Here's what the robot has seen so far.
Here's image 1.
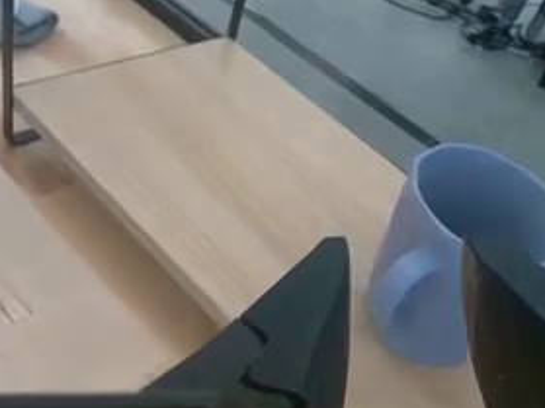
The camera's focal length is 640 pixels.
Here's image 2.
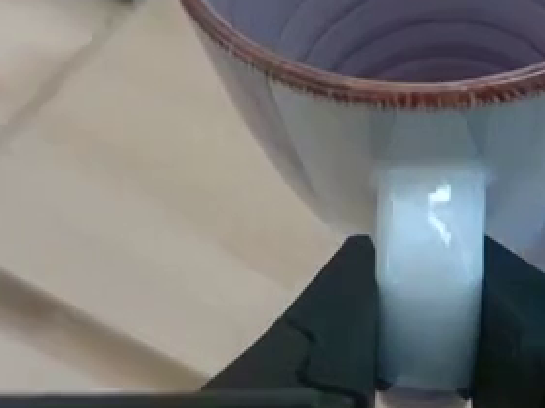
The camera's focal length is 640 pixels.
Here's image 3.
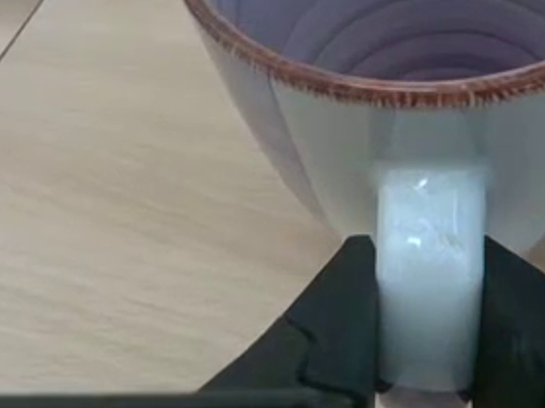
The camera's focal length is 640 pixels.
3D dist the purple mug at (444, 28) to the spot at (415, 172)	72 millimeters.
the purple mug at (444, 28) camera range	150 millimeters.
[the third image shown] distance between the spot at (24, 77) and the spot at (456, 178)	220 millimeters.
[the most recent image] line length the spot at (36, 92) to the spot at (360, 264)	202 millimeters.
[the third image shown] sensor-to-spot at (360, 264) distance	92 millimeters.
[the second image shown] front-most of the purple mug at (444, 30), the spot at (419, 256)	The spot at (419, 256).
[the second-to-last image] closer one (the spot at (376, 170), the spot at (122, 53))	The spot at (376, 170).
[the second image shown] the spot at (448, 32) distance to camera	148 millimeters.
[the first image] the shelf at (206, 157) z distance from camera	439 millimeters.
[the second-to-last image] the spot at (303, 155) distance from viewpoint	102 millimeters.
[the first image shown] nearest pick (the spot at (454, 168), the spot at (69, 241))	The spot at (454, 168).
